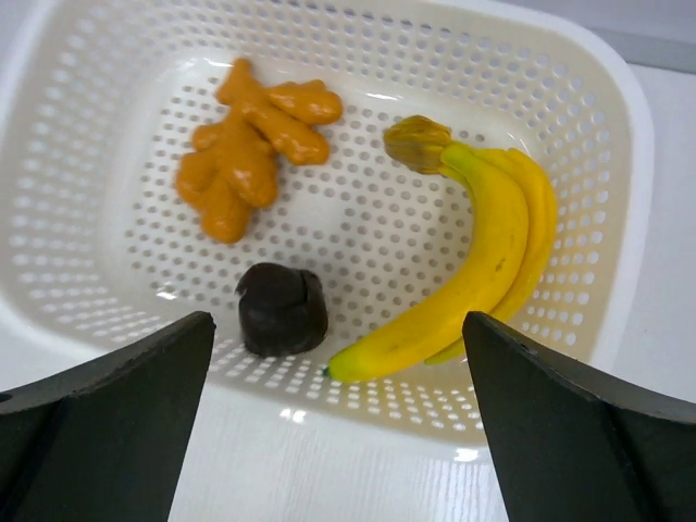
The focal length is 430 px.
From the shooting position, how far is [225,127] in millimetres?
289

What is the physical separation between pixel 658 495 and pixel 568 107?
9.36 inches

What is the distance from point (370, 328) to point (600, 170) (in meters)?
0.169

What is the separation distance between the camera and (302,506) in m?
0.290

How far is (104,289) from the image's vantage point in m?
0.297

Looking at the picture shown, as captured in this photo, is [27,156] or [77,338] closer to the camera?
[77,338]

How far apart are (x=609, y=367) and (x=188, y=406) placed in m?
0.196

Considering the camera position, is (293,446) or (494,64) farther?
(293,446)

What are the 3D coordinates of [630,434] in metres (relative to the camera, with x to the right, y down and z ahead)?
(0.043, 0.026, 0.064)

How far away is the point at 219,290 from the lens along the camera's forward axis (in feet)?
0.994

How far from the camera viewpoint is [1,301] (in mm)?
227

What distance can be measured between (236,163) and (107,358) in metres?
0.207

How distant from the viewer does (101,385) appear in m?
0.082

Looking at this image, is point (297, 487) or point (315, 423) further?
point (297, 487)

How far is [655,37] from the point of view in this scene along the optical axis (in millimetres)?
303

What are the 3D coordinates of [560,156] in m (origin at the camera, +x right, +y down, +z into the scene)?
(0.129, -0.066, 0.257)

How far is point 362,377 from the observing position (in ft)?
0.763

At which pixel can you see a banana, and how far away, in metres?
(489, 262), 0.227 metres

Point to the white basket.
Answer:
[642,163]
